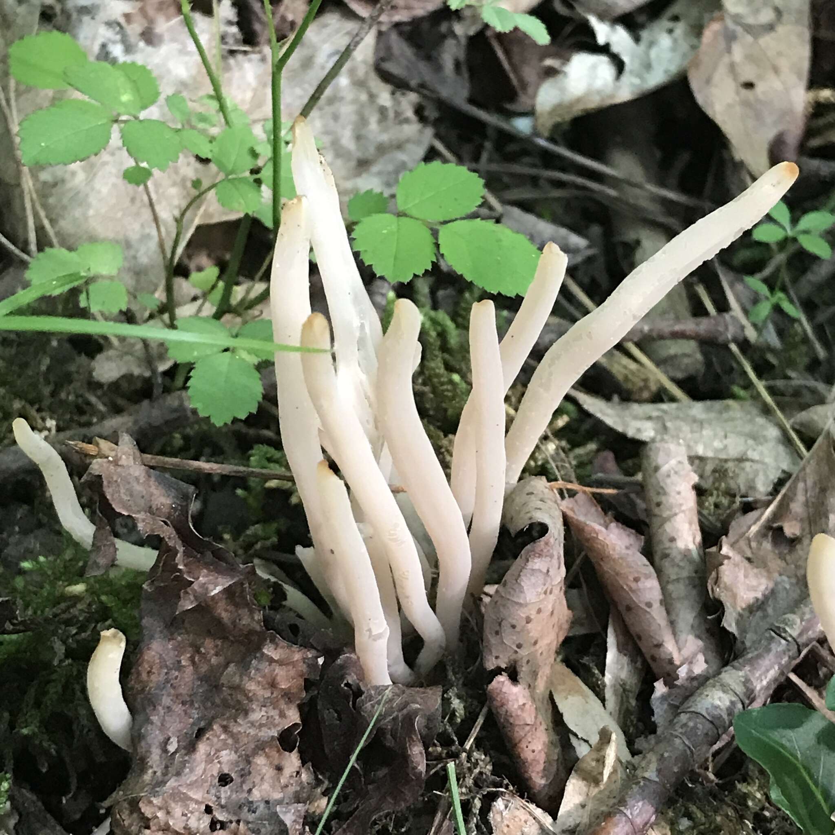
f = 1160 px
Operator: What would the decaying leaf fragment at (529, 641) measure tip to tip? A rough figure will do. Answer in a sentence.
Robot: The physical length of the decaying leaf fragment at (529, 641) comes to roughly 0.06 m.
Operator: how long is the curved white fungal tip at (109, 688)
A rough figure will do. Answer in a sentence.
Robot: Lengthwise, the curved white fungal tip at (109, 688) comes in at around 0.02 m.
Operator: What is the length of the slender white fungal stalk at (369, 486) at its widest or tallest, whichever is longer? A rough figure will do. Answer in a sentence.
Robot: Based on the photo, the length of the slender white fungal stalk at (369, 486) is estimated at 0.07 m.
